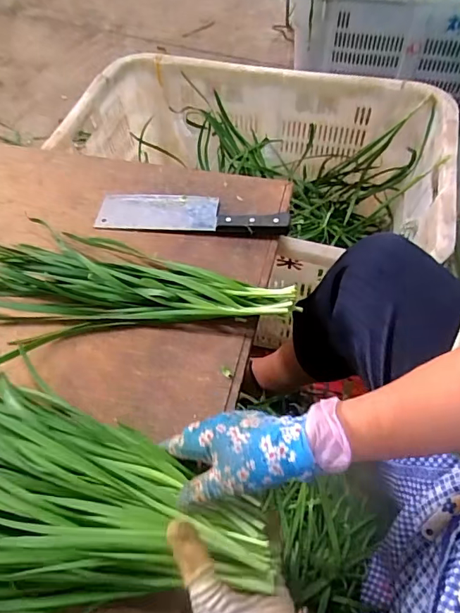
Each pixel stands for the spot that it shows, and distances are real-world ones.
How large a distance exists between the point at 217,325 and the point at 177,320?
0.05m

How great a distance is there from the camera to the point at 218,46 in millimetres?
1587

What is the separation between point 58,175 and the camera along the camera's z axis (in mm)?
692

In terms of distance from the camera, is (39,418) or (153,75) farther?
(153,75)

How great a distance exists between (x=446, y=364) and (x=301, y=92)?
69.6 cm

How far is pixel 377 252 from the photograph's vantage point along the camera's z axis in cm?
50.9

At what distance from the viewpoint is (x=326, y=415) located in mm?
369

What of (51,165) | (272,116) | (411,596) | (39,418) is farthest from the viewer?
(272,116)

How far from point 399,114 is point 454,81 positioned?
421 mm

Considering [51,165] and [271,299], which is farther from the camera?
[51,165]

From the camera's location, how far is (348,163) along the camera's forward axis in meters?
0.98

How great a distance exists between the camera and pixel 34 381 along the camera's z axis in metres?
0.49

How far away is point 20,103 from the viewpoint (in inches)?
52.99

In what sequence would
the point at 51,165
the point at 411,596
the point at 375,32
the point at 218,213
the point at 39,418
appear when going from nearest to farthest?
the point at 411,596 → the point at 39,418 → the point at 218,213 → the point at 51,165 → the point at 375,32

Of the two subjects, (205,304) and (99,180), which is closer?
(205,304)

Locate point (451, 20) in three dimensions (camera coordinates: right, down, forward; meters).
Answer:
(0.492, -0.645, 1.084)

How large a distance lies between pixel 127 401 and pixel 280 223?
297mm

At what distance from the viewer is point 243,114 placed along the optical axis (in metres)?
0.95

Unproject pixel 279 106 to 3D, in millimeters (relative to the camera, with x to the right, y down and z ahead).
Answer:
(92, -395, 929)

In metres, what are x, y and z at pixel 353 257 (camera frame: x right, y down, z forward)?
(0.135, -0.055, 0.528)

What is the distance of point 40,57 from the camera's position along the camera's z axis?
1.50 m

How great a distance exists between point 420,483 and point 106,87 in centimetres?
84.2

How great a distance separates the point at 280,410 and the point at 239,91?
2.017 ft
